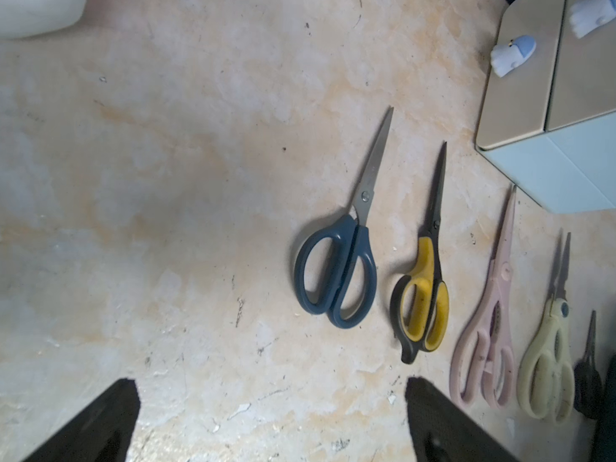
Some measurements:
Prompt: Which one is more distant from the lens: pixel (605, 145) or pixel (70, 348)?
Response: Looks like pixel (605, 145).

Prompt: Measure pixel (446, 16) to pixel (576, 198), straight line. (in millimeters)
Response: Roughly 207 millimetres in a straight line.

Prompt: I want the depth gap: how far behind pixel (312, 63) is pixel (576, 198)? (in millimeters)
Response: Roughly 97 millimetres farther from the camera.

